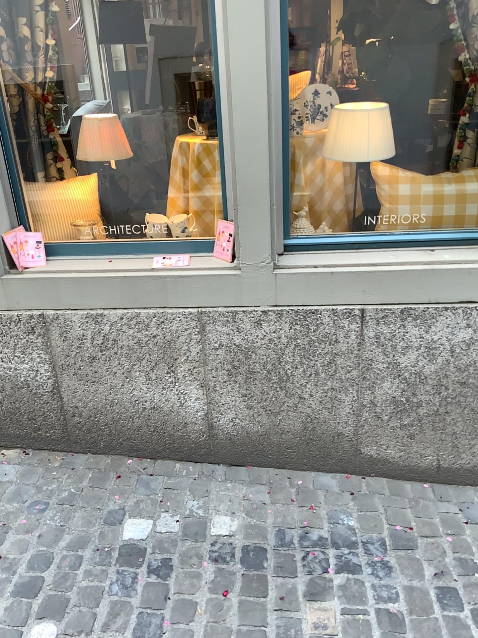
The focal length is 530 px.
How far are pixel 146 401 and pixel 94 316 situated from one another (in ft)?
1.38

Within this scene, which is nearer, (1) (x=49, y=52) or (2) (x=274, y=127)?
(2) (x=274, y=127)

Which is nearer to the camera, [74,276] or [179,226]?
[74,276]

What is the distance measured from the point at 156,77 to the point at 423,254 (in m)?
2.20

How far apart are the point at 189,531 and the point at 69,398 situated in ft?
2.45

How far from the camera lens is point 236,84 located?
1.72 metres

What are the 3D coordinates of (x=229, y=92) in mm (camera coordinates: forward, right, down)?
(1769, -30, -735)

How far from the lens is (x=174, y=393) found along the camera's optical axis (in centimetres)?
219

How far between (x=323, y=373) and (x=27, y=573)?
4.14 ft

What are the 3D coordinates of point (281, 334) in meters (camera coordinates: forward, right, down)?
(2.05, 0.17, 0.08)

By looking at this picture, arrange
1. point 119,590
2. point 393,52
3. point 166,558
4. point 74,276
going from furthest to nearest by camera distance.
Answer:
point 393,52
point 74,276
point 166,558
point 119,590

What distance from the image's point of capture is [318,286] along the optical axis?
1977 mm

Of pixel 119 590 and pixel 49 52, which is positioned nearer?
pixel 119 590

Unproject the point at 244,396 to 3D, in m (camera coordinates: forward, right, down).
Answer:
(2.16, 0.02, 0.34)

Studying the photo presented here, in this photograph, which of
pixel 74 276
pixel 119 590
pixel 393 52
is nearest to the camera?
pixel 119 590

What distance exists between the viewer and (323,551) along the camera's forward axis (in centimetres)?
189

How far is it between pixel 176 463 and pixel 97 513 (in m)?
0.40

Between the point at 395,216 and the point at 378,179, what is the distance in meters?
0.17

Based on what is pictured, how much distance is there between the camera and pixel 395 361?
2051 millimetres

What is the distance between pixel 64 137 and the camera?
7.61 ft

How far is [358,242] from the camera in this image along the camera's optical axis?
2.05 meters

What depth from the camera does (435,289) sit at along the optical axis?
1936 millimetres

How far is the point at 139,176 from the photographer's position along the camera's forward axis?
359 centimetres
